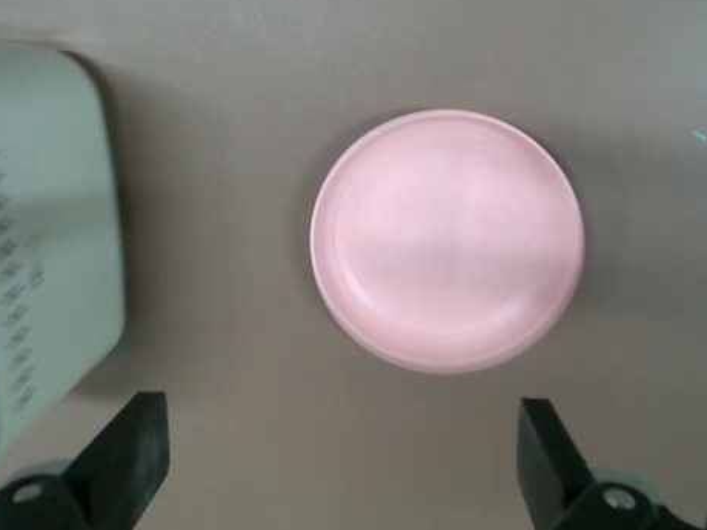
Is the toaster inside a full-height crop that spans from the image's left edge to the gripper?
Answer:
Yes
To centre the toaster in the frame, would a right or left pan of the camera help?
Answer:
Left
